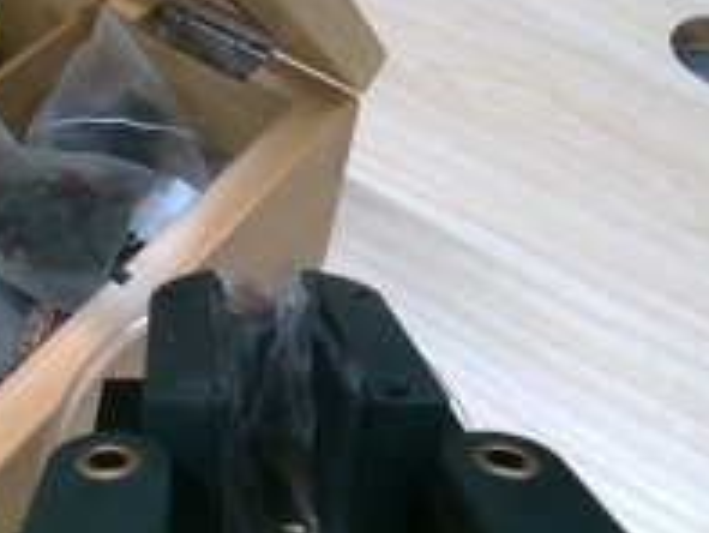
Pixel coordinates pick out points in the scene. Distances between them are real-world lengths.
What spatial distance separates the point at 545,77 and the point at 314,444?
28.1 cm

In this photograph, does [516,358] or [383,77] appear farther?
[383,77]

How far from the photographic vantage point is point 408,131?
30.9 centimetres

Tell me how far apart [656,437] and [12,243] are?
190 mm

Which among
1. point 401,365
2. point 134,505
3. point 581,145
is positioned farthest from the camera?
point 581,145

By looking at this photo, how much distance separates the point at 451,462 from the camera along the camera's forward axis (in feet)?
0.239

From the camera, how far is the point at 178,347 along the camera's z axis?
0.081m

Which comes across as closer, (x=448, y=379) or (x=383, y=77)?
(x=448, y=379)

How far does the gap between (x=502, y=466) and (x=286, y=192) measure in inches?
4.99

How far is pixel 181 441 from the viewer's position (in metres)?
0.072

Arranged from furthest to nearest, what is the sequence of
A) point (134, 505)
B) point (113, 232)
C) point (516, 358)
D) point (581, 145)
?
1. point (581, 145)
2. point (516, 358)
3. point (113, 232)
4. point (134, 505)

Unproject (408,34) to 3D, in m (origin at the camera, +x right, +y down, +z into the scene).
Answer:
(0.021, -0.098, 0.345)

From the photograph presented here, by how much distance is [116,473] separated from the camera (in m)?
0.065

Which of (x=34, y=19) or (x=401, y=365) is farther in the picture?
(x=34, y=19)

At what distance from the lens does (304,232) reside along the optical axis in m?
0.222

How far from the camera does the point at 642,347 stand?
0.876 feet

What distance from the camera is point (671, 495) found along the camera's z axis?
0.238m

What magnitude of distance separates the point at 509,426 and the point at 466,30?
18.3 cm

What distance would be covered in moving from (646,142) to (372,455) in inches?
10.92

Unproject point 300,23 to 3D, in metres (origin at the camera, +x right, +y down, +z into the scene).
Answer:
(-0.011, -0.047, 0.155)

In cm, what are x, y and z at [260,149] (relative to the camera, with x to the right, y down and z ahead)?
(-2.3, -2.8, 18.8)

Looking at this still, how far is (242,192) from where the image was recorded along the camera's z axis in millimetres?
180

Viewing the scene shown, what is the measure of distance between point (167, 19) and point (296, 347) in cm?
15.2
